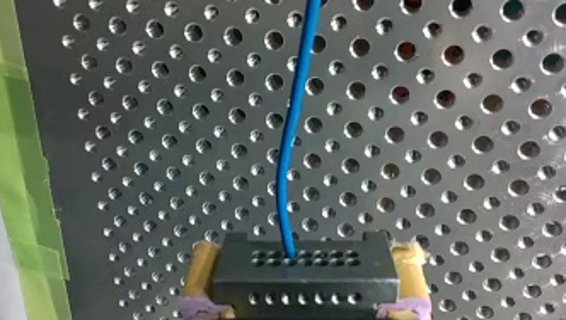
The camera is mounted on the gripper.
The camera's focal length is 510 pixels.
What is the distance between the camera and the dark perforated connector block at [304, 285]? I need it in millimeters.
approximately 112 millimeters
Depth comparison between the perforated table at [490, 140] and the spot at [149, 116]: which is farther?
the spot at [149, 116]
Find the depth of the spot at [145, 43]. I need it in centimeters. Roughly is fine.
approximately 26 centimeters
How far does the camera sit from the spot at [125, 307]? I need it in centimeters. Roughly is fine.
approximately 36 centimeters
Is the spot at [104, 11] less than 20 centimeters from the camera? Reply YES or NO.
NO
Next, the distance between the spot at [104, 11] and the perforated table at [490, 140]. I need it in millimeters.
approximately 195 millimeters
